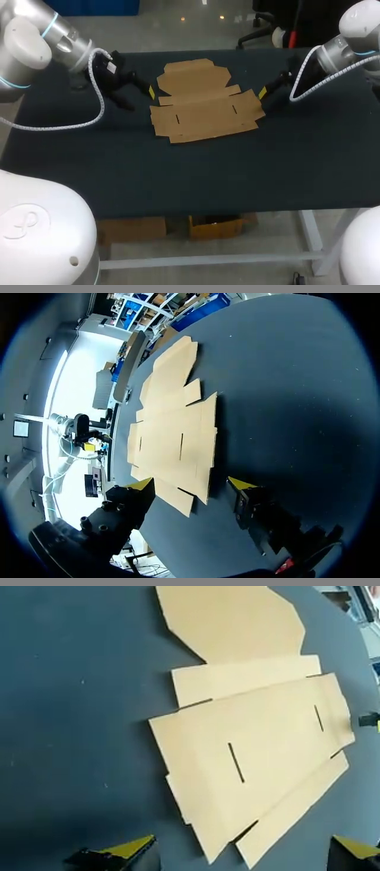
The blank at pixel (243, 715) has a depth from the camera of 26 cm.
The spot at pixel (69, 598) has a depth from the camera of 18 cm.
The spot at pixel (330, 642) has a depth from the camera of 44 cm.
